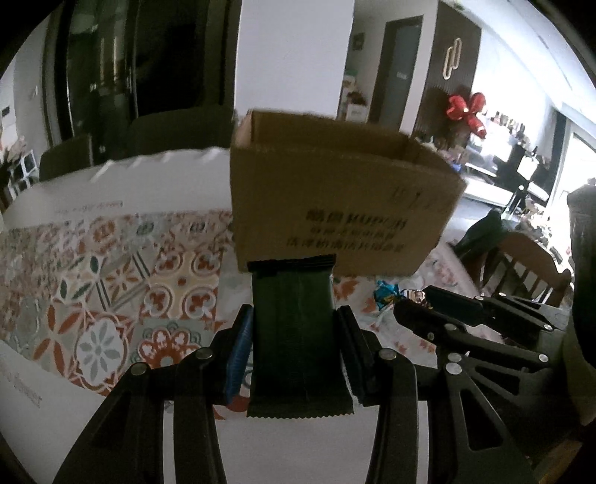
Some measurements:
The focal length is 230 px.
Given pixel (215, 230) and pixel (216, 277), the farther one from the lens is pixel (215, 230).
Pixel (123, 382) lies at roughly 5 cm from the camera.
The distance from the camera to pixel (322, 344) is 11 cm.
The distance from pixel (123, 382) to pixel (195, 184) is 41 cm.
